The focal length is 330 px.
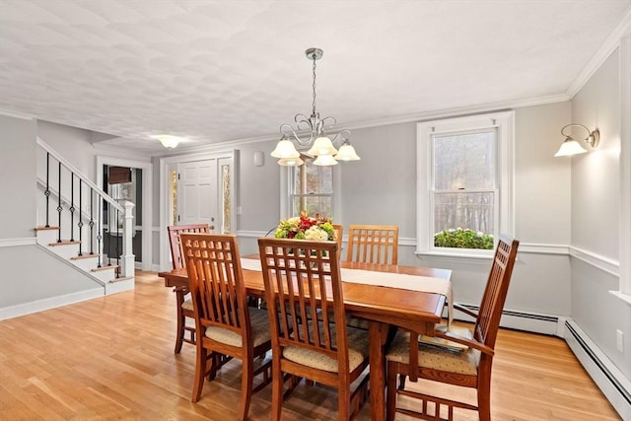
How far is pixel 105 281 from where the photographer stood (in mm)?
4633

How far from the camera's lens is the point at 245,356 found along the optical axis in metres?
1.92

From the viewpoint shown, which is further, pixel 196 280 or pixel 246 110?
pixel 246 110

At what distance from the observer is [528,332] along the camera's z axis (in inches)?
130

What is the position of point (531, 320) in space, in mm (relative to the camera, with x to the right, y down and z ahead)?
(2182, 1114, 3299)

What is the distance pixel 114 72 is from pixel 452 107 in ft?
10.6

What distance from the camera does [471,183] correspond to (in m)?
3.61

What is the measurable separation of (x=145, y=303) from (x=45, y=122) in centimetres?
298

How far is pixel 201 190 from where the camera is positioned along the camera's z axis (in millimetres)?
5605

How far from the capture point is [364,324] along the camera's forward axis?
2436 millimetres

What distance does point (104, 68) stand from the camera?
8.32 feet

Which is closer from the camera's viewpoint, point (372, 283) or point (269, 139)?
point (372, 283)

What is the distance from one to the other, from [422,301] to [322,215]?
2.87 metres

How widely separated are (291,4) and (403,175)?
2564 mm

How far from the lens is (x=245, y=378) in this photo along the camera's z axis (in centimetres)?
193

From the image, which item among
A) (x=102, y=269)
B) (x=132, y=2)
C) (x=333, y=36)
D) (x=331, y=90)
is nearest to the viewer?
(x=132, y=2)

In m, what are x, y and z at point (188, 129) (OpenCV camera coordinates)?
(-1.73, -1.11, 4.48)

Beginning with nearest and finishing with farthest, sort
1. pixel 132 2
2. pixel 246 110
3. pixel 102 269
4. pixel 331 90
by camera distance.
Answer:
pixel 132 2 → pixel 331 90 → pixel 246 110 → pixel 102 269

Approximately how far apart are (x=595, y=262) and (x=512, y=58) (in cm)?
168

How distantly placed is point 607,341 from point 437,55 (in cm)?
235

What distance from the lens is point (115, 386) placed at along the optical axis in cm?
230

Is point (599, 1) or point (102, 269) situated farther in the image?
point (102, 269)

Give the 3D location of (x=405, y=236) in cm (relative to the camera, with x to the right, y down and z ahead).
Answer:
(108, 31, 392)
